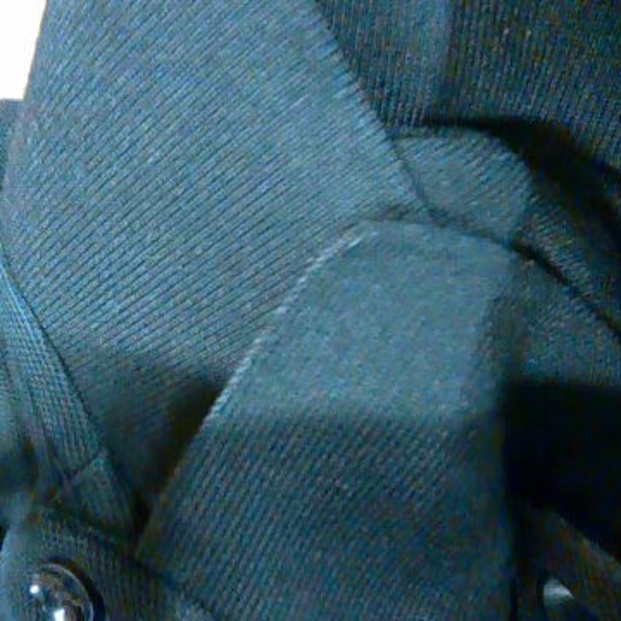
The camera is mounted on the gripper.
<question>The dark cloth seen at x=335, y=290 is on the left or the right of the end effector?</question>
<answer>For the dark cloth, it's right.</answer>
